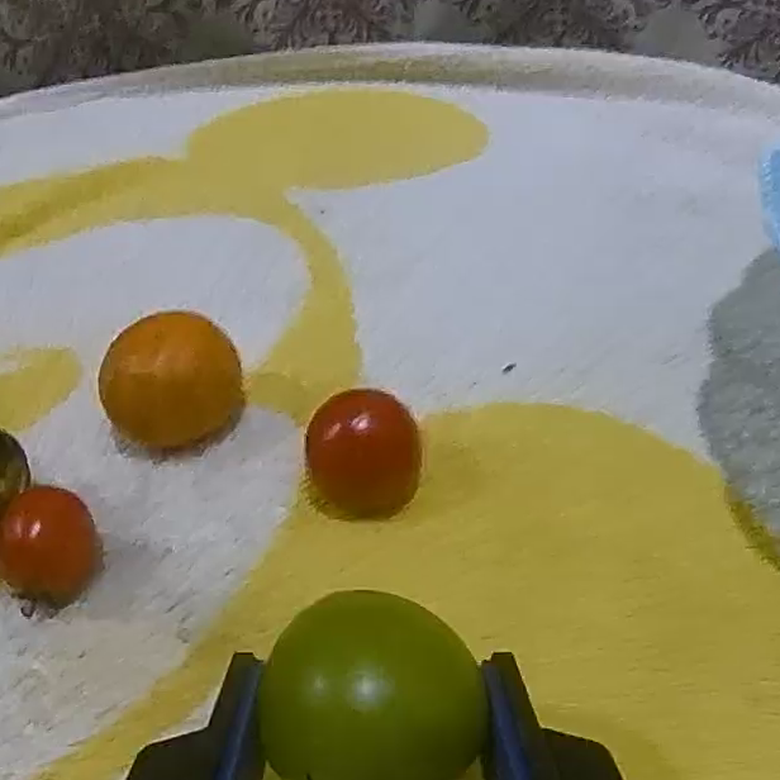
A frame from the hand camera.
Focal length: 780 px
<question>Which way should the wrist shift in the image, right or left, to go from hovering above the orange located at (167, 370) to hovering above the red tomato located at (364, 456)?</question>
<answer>Right.</answer>
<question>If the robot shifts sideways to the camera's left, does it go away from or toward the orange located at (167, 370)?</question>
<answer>Toward.</answer>
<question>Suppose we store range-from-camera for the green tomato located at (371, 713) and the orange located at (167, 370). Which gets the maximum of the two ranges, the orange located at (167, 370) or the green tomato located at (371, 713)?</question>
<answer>The orange.</answer>
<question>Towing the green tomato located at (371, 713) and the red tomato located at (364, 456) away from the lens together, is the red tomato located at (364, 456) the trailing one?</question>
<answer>No.</answer>
